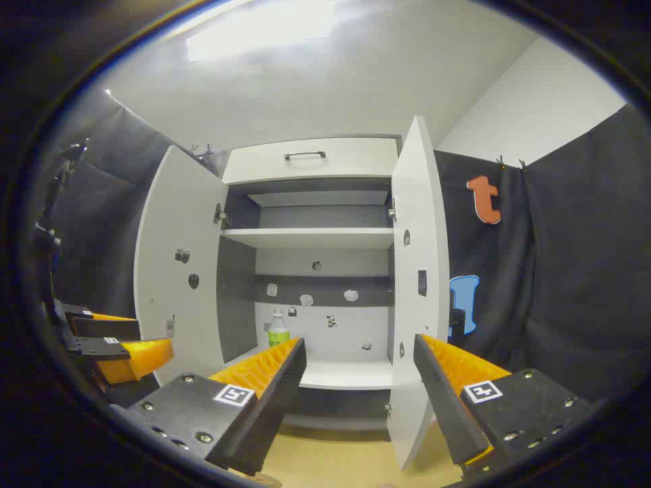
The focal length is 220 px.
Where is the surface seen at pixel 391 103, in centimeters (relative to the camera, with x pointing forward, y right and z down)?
(169.5, 59.6, -163.1)

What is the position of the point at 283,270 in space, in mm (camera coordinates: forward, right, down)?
(828, -166, 113)

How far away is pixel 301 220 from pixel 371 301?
0.442 meters

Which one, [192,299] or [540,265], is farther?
[540,265]

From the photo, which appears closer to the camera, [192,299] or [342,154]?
[192,299]

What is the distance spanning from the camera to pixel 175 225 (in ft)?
1.234

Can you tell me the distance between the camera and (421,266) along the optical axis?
0.302 m

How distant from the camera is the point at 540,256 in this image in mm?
699

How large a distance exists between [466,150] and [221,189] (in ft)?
6.942

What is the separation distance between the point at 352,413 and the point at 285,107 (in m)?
2.658

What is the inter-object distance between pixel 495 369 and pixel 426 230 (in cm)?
24.2

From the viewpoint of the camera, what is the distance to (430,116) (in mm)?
1792

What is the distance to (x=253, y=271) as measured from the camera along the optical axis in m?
0.812

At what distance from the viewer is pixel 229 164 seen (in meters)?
0.589

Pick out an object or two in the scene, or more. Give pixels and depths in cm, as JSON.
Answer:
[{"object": "bottle", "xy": [277, 330], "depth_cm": 58.6}]

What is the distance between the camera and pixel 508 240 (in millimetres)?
800

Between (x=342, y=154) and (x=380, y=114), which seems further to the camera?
(x=380, y=114)

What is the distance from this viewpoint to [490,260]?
2.641ft
